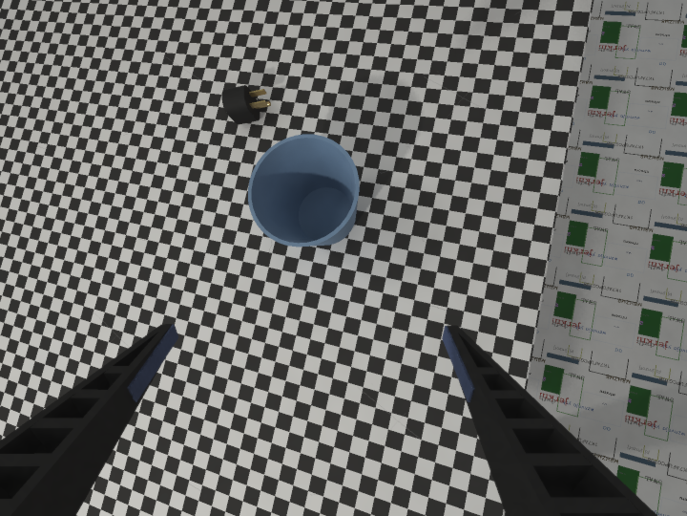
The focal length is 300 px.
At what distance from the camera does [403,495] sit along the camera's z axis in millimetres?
270

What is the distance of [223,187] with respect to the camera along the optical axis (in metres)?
0.334

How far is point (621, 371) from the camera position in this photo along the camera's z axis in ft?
2.863

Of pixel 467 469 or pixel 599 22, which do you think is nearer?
pixel 467 469

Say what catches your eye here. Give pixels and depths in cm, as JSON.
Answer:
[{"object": "cup", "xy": [304, 191], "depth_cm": 30.4}, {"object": "plug", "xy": [243, 104], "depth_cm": 30.3}]

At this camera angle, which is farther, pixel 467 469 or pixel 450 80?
pixel 450 80

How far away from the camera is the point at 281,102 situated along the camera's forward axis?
33.3 centimetres

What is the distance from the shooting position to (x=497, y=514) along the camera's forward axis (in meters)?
0.255

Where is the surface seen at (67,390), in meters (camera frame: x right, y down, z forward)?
(-0.312, 0.149, 0.341)

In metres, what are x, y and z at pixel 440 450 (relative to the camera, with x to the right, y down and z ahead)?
(0.086, 0.171, 0.268)

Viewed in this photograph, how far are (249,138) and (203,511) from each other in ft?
1.269

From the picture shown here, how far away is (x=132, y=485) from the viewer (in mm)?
315

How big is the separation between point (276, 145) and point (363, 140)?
0.355 feet

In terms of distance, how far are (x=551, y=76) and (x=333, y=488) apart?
1.434ft

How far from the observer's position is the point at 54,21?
40.6cm

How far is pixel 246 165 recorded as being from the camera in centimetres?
33.2

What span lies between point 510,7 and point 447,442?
1.380 feet

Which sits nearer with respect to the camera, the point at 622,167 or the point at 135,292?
the point at 135,292
